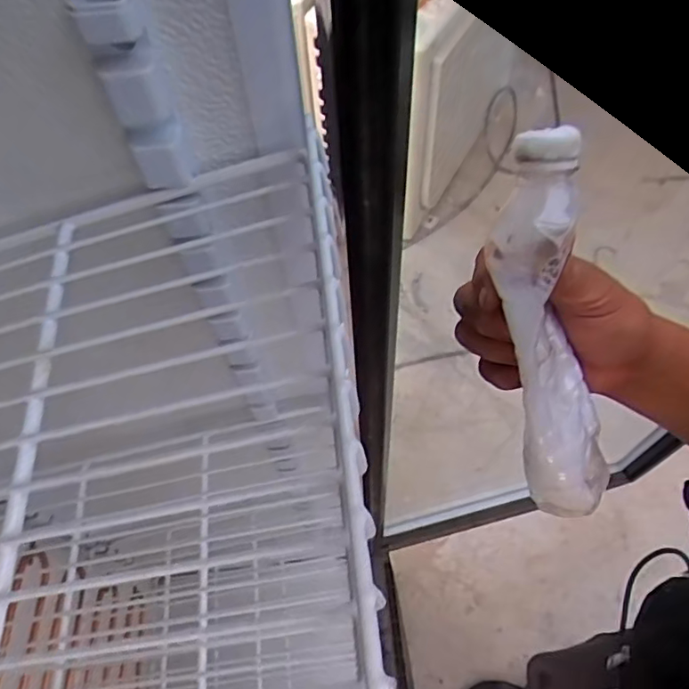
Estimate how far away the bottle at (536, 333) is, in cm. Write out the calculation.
Opposite edges: (529, 130), (557, 516)
Physical span ≈ 21.0 cm
Span in the image = √((557 − 529)² + (516 − 130)²) = 387 px
Focal length ≈ 570 px
Depth = focal length × physical span / span in the image = 570 × 21.0 / 387 = 30.9 cm
